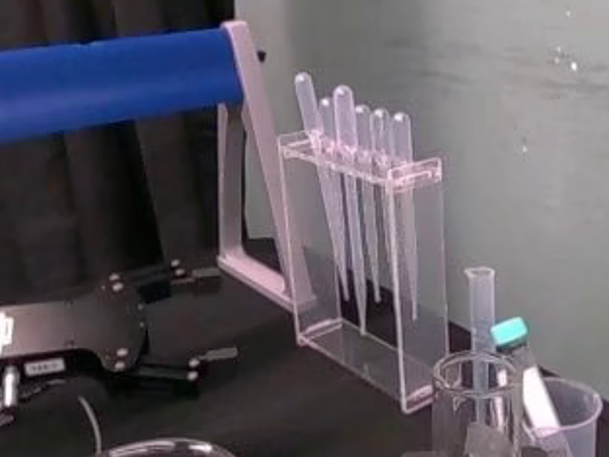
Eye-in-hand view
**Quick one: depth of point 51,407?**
65.4cm

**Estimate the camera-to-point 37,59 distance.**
65.1cm

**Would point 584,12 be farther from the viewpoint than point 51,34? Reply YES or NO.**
NO

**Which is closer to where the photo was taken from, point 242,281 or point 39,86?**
point 39,86

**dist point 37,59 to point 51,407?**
28.0cm

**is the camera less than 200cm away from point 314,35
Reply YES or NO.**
YES

